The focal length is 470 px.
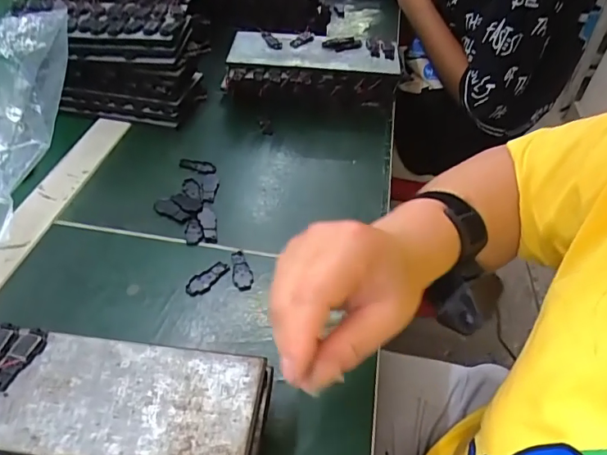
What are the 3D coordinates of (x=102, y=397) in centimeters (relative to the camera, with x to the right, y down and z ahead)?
(-11.1, 9.4, 26.3)

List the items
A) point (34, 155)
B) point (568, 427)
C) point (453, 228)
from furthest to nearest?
point (34, 155)
point (453, 228)
point (568, 427)

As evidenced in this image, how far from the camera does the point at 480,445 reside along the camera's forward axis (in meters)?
0.286

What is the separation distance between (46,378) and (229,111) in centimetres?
35.1

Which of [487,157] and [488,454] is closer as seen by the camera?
[488,454]

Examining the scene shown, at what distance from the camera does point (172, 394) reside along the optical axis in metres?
0.263

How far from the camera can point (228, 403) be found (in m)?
0.260

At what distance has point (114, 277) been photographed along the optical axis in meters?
0.388

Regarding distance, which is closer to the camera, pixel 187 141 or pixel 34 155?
pixel 34 155

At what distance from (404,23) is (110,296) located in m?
0.684

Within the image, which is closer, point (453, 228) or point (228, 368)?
point (228, 368)

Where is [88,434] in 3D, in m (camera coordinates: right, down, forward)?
(-0.113, 0.108, 0.248)

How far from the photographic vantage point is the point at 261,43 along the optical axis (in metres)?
0.576

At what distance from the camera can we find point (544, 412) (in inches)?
9.91

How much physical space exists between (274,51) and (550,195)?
357 mm

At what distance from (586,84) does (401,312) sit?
6.672 ft

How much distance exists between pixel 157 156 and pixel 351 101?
0.743ft

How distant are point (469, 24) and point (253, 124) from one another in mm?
438

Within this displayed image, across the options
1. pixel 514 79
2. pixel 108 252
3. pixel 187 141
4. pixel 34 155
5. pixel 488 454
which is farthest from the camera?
pixel 514 79

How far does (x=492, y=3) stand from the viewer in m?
0.712

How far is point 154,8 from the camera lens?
558mm

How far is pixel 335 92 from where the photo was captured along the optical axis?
21.28 inches

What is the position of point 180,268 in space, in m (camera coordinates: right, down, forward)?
(-0.101, 0.033, 0.390)
